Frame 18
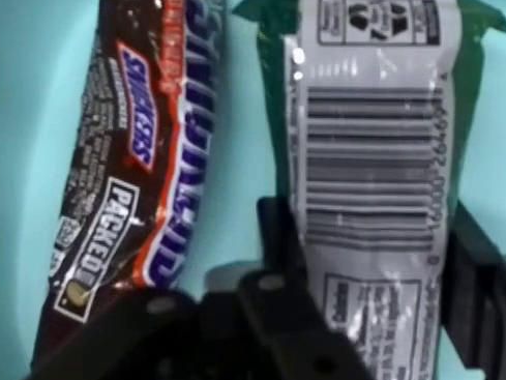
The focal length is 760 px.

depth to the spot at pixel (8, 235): 21.9 cm
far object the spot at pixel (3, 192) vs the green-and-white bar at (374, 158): the spot at pixel (3, 192)
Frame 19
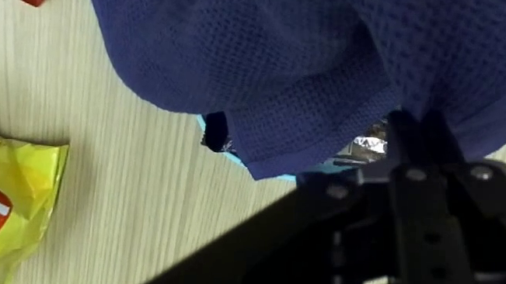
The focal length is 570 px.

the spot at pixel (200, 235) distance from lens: 44.7 cm
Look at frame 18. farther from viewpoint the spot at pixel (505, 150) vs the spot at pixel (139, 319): the spot at pixel (505, 150)
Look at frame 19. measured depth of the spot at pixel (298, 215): 11.3 cm
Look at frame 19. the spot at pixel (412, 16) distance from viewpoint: 15.4 cm
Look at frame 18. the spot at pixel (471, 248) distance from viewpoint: 14.2 cm
